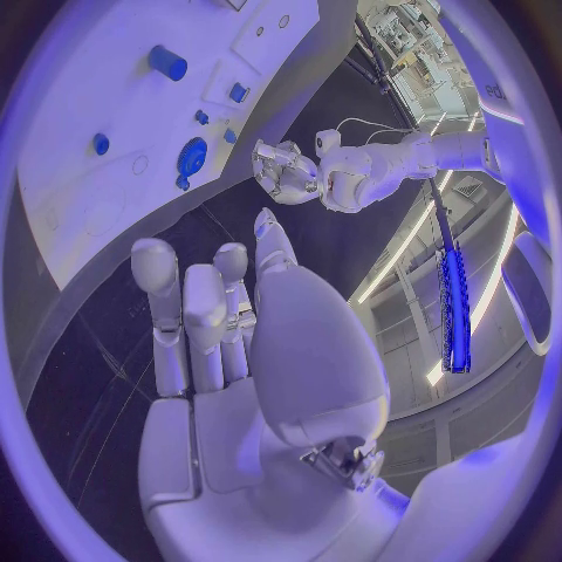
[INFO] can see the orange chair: no
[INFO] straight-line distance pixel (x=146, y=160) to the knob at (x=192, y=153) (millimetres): 79
